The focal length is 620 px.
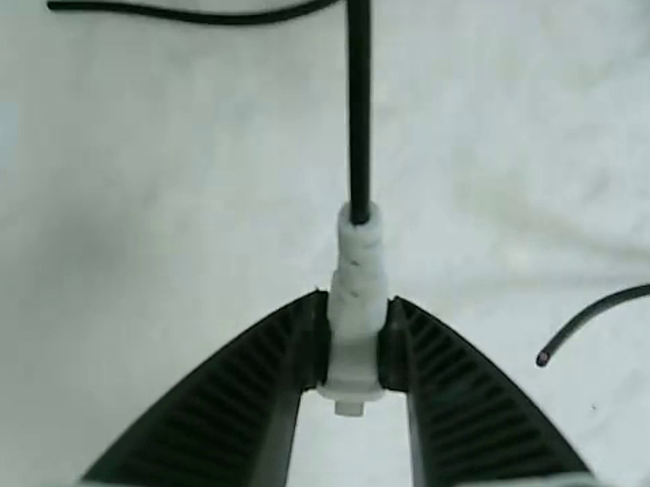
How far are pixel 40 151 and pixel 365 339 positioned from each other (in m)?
0.156

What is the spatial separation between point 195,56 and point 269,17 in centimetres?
3.0

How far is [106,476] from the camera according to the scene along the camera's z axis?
84 mm

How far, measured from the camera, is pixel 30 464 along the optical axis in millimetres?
244

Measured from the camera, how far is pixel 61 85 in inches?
8.71

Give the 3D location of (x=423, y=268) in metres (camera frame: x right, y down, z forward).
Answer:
(0.037, 0.009, 0.230)

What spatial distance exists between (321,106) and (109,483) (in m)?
0.163

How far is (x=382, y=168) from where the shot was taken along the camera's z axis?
22.4 centimetres

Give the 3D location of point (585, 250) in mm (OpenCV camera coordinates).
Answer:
(98, 3, 228)

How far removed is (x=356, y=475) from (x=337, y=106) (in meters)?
0.141

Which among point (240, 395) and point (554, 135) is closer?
point (240, 395)

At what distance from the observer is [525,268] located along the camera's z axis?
229 mm

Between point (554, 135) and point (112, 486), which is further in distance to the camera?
point (554, 135)

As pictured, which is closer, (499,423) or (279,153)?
(499,423)

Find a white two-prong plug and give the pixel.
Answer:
(356, 255)

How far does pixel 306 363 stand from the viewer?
0.122m

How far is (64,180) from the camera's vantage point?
22.6cm

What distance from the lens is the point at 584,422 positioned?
23.8cm

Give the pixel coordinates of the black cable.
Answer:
(356, 71)
